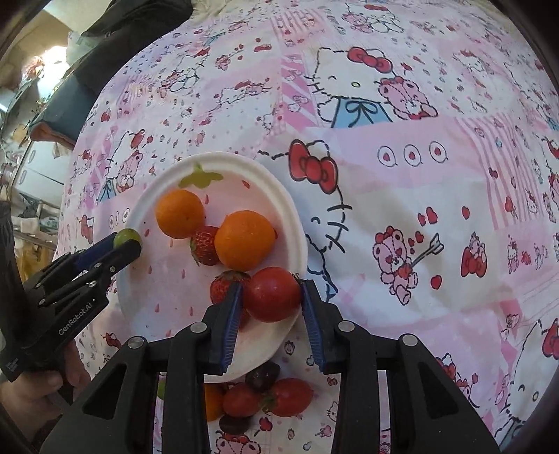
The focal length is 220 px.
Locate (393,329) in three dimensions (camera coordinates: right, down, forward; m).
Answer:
(0.080, 0.064, 0.113)

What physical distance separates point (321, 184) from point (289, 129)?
5.3 centimetres

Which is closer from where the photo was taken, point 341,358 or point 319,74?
point 341,358

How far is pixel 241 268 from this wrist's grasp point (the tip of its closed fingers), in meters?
0.03

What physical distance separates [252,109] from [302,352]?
0.22 metres

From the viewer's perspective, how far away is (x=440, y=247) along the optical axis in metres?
0.11

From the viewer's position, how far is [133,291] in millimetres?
187

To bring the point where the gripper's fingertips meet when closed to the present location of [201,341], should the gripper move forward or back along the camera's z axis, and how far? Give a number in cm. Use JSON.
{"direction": "back", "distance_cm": 6.1}

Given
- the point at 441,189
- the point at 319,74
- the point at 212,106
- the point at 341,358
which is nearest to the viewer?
the point at 341,358

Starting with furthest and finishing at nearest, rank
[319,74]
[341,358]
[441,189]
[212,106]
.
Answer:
[212,106] > [319,74] > [441,189] > [341,358]

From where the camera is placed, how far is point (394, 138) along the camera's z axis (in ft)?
0.43

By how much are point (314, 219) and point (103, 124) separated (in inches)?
17.03

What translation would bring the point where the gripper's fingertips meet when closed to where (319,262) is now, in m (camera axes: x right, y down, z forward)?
(0.034, -0.015, 0.019)

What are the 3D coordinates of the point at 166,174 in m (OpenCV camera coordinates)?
(-0.106, -0.059, 0.197)

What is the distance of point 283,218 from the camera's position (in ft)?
0.49

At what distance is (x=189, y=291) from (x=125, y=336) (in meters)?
0.11

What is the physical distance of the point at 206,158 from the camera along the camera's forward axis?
0.603 ft

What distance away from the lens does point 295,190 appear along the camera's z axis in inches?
6.28

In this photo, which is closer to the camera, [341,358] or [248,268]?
[341,358]

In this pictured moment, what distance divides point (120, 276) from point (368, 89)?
309 mm

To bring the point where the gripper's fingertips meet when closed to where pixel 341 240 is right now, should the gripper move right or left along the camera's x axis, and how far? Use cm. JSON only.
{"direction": "right", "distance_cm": 4.7}

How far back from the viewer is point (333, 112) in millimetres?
156

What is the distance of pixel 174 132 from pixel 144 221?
115 mm

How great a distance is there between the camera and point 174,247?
0.659 ft

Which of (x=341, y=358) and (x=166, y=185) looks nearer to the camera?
(x=341, y=358)

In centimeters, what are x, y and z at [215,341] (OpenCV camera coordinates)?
(-2.0, 3.9, 6.8)

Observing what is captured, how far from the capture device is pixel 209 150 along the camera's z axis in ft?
0.64
